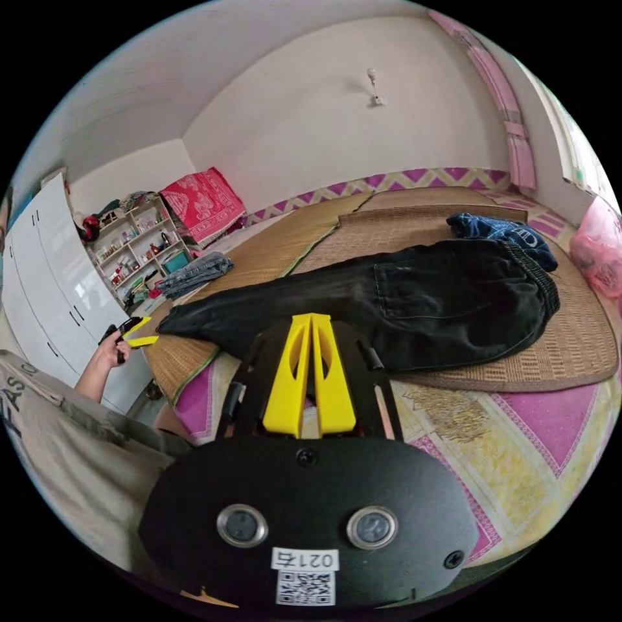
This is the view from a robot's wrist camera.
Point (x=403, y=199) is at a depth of 103.0 cm.
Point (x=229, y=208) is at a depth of 224.9 cm.
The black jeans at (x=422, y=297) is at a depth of 28.4 cm.
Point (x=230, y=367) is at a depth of 35.5 cm.
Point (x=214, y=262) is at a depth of 82.3 cm.
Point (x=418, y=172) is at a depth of 120.3 cm.
